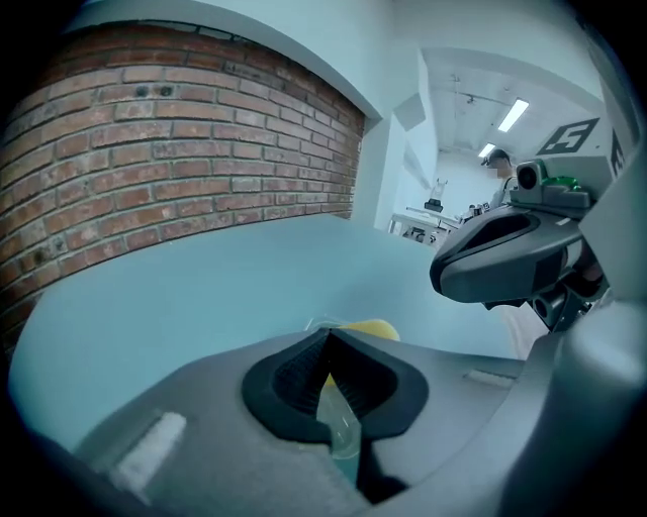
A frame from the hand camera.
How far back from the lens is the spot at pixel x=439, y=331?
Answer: The spot at pixel x=439, y=331 sits about 8.2 in away.
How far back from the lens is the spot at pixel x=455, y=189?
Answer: The spot at pixel x=455, y=189 sits about 169.6 in away.
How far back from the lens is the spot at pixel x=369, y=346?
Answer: The spot at pixel x=369, y=346 sits about 3.0 in away.
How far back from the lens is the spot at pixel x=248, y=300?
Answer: The spot at pixel x=248, y=300 sits about 9.1 in away.
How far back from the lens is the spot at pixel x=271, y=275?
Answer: The spot at pixel x=271, y=275 sits about 11.8 in away.
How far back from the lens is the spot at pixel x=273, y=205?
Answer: The spot at pixel x=273, y=205 sits about 23.7 in away.
